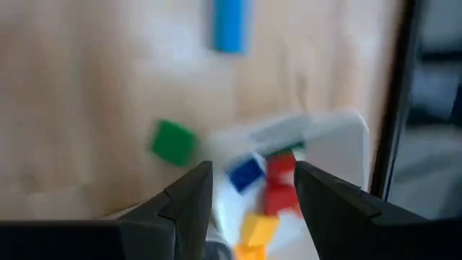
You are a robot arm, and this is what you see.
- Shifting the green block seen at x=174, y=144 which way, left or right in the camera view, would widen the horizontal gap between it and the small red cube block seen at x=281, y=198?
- left
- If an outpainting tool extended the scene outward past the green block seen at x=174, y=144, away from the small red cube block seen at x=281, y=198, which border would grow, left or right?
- left
